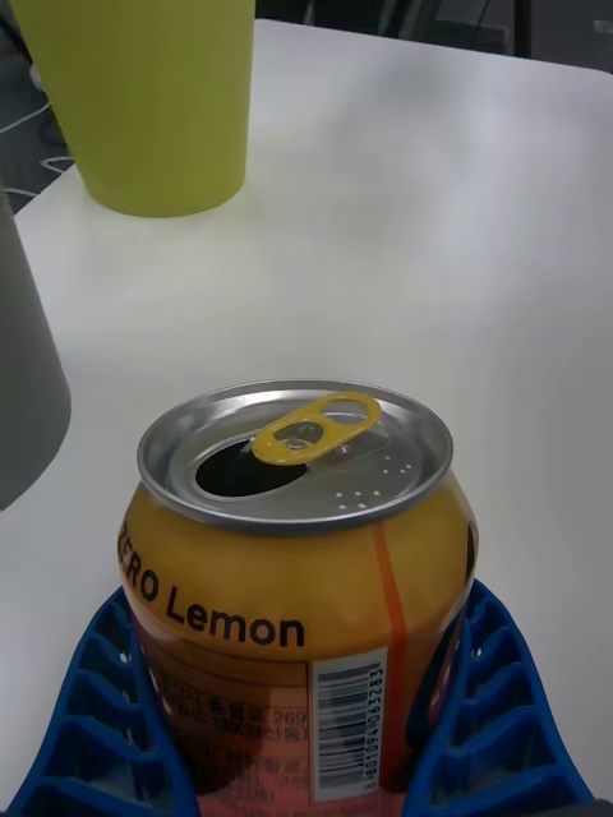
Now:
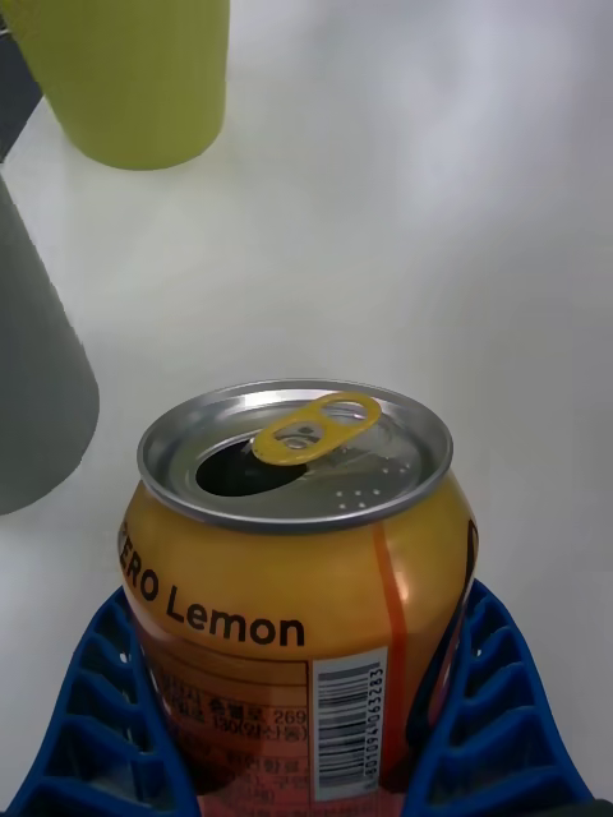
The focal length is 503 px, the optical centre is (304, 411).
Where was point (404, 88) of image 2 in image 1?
[423, 161]
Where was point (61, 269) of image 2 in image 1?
[58, 297]
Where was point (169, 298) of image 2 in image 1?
[171, 323]
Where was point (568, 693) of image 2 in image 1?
out of view
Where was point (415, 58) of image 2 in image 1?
[432, 141]
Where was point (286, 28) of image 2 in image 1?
[308, 123]
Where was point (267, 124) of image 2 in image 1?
[287, 186]
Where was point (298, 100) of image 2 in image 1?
[318, 169]
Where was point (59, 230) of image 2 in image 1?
[63, 264]
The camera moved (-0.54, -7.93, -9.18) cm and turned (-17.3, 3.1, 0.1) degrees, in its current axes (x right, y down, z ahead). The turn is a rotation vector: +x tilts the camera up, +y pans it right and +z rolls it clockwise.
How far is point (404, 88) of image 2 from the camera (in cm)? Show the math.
In image 1: (423, 161)
Lens distortion: small
Without the rotation = (423, 161) rotated by (17.3, -3.1, -0.1) degrees = (418, -65)
Shift in y = -65 − 88 = -153 px
Pixels from centre = -65 − 411 = -476 px
Depth = (focal length × move down − pixels from centre × move ahead) / shift = (503 × (-7.93) − (-476) × (-9.18)) / (-153) = (-3988.79 − 4369.68) / (-153) = -8358.47 / (-153) = 54.6 cm
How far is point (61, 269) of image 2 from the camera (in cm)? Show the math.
In image 1: (58, 297)
Lens distortion: small
Without the rotation = (58, 297) rotated by (17.3, -3.1, -0.1) degrees = (-12, 113)
Shift in y = 113 − 269 = -156 px
Pixels from centre = 113 − 411 = -298 px
Depth = (focal length × move down − pixels from centre × move ahead) / shift = (503 × (-7.93) − (-298) × (-9.18)) / (-156) = (-3988.79 − 2735.64) / (-156) = -6724.43 / (-156) = 43.1 cm
